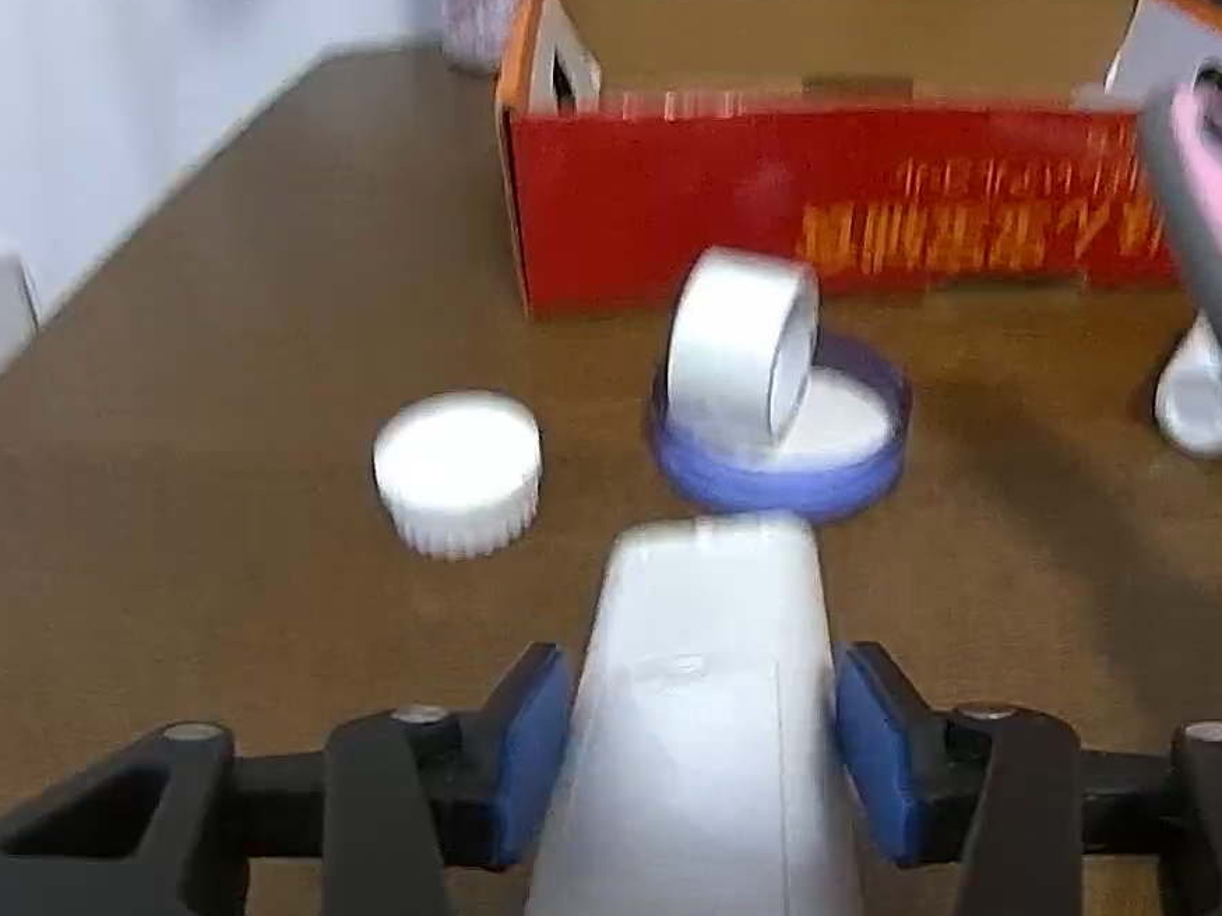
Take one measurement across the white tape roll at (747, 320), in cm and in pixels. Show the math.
Real size ~ 4.7 cm
Edge pixels: (723, 445), (758, 257)
Apparent size = sqrt((758 - 723)**2 + (445 - 257)**2) = 191 px
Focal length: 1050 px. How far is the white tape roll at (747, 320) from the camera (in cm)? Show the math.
Distance from the camera = focal length * real size / apparent size = 1050 * 4.7 / 191 = 25.8 cm
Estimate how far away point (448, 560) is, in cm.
24.3
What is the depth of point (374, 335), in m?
0.329
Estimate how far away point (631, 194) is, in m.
0.310
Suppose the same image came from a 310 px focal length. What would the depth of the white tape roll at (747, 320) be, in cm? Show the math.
Distance from the camera = focal length * real size / apparent size = 310 * 4.7 / 191 = 7.6 cm
